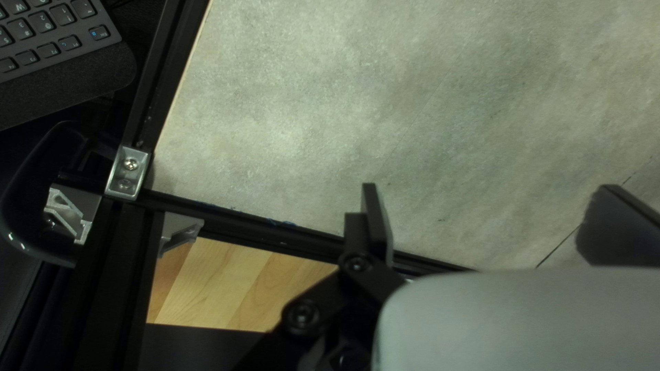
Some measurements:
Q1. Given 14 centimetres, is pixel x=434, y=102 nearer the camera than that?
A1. No

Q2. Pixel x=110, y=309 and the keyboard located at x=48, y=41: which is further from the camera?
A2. keyboard located at x=48, y=41

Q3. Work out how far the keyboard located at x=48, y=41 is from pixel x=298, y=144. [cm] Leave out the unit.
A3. 25.9

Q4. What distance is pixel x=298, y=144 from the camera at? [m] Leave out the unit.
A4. 0.282

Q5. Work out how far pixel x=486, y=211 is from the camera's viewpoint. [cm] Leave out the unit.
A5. 39.2

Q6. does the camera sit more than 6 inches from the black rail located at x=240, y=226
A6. Yes

